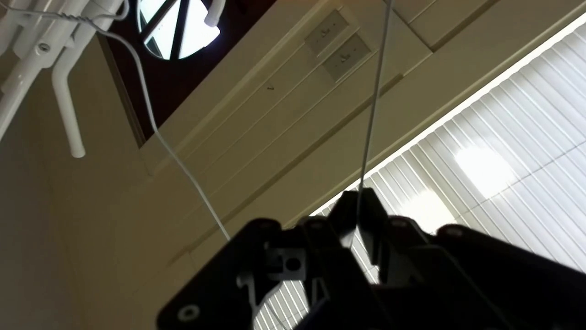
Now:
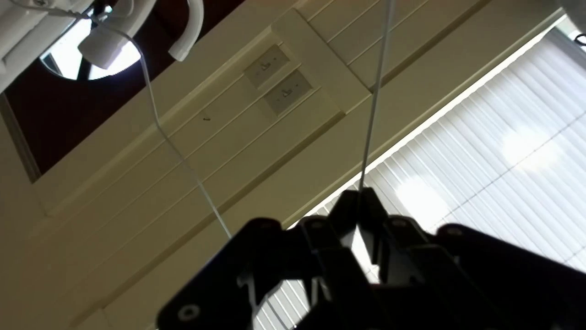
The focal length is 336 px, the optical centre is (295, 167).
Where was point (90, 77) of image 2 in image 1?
[180, 56]
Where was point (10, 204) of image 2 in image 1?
[125, 165]
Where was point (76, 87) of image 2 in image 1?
[168, 67]
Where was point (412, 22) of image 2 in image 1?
out of view
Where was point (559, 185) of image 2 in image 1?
out of view
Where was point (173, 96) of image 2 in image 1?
[243, 68]
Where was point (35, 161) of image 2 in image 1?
[140, 127]
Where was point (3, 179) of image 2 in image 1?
[120, 145]
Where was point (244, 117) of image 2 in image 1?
[304, 85]
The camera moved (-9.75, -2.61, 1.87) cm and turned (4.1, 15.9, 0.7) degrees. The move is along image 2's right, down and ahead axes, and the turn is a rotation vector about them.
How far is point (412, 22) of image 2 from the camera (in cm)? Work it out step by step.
Match in image 1: out of view, so can't triangulate
Estimated depth ≈ 80.5 cm
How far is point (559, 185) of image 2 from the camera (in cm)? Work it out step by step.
Match in image 1: out of view, so can't triangulate
Estimated depth ≈ 69.4 cm
